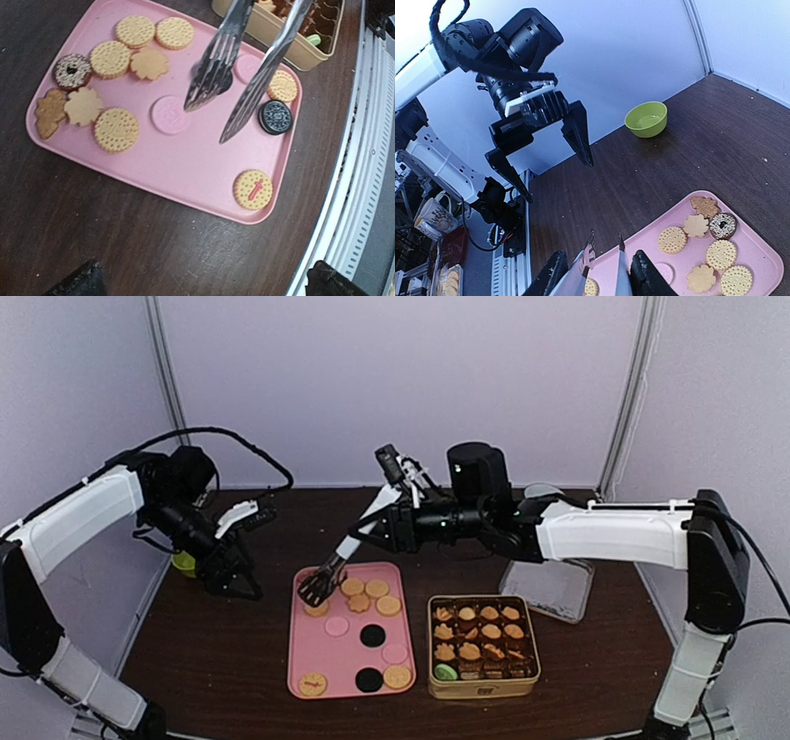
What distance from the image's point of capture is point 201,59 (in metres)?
0.29

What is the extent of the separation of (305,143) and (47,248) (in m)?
0.35

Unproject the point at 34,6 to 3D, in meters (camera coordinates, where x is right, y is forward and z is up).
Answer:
(-0.227, 0.253, 0.197)

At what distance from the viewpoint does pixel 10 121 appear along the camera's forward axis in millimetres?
231

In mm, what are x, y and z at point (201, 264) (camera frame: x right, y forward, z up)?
(3, 264, -135)

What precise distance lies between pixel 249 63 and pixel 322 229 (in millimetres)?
257

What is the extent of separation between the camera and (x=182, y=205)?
0.27 meters

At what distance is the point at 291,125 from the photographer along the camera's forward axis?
30.7 centimetres

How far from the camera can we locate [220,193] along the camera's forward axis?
0.915 ft

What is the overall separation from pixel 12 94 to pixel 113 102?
0.432 feet

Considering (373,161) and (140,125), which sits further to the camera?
(373,161)

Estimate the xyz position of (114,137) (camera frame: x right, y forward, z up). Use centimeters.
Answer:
(-8.7, 24.8, 1.1)

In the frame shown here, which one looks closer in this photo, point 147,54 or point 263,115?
point 147,54

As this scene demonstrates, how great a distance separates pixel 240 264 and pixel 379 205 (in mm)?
286

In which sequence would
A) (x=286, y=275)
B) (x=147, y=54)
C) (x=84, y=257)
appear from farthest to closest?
(x=286, y=275) > (x=147, y=54) > (x=84, y=257)

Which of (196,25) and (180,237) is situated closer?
(180,237)

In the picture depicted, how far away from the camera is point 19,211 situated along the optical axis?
22.1 centimetres

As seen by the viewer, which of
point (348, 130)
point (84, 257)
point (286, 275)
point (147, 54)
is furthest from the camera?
point (348, 130)

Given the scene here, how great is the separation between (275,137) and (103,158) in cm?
21.0

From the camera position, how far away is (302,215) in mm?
307

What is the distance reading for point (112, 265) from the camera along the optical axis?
0.24 m

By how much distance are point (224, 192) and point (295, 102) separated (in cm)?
15.8

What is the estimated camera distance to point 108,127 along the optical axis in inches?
9.75
